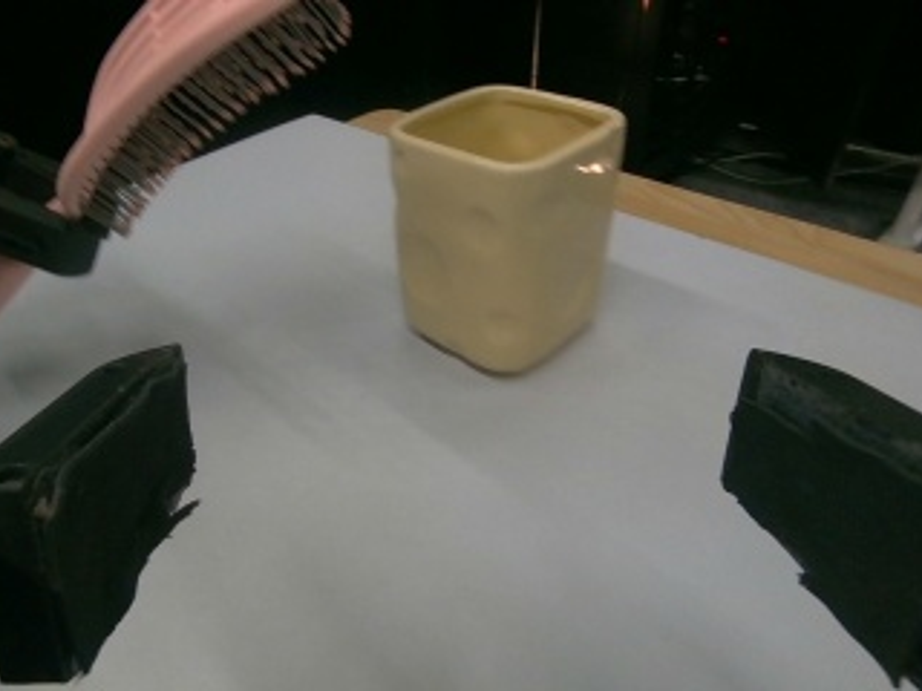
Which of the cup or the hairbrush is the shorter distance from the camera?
the hairbrush

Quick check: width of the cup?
about 98 mm

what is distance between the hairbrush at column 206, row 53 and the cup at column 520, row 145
about 174 mm

